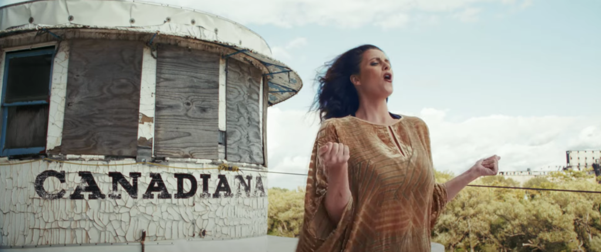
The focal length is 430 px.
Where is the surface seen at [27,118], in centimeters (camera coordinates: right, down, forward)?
(-430, -11, 673)

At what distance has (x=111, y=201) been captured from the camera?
612cm

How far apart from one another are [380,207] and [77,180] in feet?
18.7

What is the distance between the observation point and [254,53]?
282 inches

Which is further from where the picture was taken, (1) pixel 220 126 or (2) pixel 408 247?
(1) pixel 220 126

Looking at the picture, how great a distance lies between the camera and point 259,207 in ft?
24.9

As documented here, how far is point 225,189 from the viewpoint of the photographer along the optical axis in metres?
6.91

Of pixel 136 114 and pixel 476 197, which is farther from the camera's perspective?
pixel 476 197

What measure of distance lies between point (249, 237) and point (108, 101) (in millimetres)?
3151

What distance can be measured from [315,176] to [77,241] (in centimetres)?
563

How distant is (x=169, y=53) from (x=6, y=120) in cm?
283

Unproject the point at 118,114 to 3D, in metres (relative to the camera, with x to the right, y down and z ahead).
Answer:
(-2.73, -0.18, 6.40)

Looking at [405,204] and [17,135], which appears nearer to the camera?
[405,204]

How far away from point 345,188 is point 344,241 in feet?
0.75

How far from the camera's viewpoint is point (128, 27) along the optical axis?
6.34m

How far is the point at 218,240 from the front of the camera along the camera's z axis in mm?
6742

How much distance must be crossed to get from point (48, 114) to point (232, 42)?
305 cm

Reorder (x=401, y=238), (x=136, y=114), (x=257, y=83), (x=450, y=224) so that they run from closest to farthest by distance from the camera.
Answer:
(x=401, y=238) < (x=136, y=114) < (x=257, y=83) < (x=450, y=224)

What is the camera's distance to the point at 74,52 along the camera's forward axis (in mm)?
6523

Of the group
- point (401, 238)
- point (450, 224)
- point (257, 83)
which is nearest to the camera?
point (401, 238)

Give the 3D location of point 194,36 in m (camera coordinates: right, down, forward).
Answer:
(-1.64, -1.39, 6.61)

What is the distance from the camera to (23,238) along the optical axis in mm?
6188

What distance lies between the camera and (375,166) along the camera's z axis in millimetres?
1610
